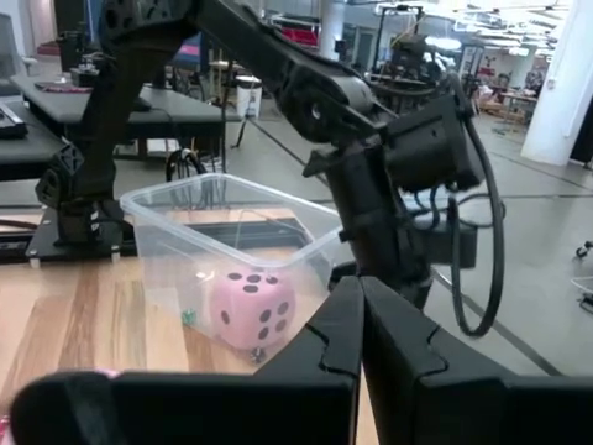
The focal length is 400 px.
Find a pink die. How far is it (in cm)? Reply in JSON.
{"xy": [253, 298], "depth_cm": 45.2}
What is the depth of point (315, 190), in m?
3.594
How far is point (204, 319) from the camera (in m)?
0.494
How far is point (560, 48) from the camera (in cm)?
515.9
